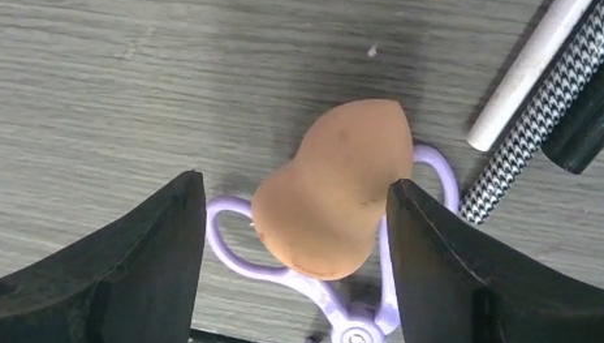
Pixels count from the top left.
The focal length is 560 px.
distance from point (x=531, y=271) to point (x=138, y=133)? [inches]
5.7 in.
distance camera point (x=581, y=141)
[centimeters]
15.3 cm.
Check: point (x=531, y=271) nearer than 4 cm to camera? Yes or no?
No.
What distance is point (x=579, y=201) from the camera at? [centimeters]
17.5 cm.
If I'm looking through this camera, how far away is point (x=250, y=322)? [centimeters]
23.0 cm.
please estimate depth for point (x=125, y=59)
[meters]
0.182 m.
